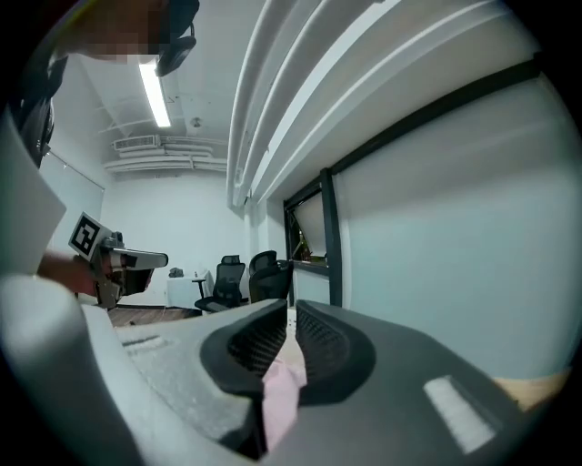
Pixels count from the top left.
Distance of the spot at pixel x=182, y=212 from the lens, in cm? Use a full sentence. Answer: The z-distance from the camera to the spot at pixel x=182, y=212 is 233.9cm.
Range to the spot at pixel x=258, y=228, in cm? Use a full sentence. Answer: Looking through the camera, the spot at pixel x=258, y=228 is about 244.6cm away.
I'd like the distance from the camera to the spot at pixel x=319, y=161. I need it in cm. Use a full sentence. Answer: The camera sees the spot at pixel x=319, y=161 at a depth of 105.4cm.
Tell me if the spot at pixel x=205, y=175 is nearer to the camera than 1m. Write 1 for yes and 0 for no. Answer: 0
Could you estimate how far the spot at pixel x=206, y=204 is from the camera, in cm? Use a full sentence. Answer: From the viewpoint of this photo, the spot at pixel x=206, y=204 is 257.0cm away.
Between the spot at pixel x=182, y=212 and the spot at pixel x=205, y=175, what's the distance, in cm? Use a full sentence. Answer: The vector from the spot at pixel x=182, y=212 to the spot at pixel x=205, y=175 has a length of 95.0cm.
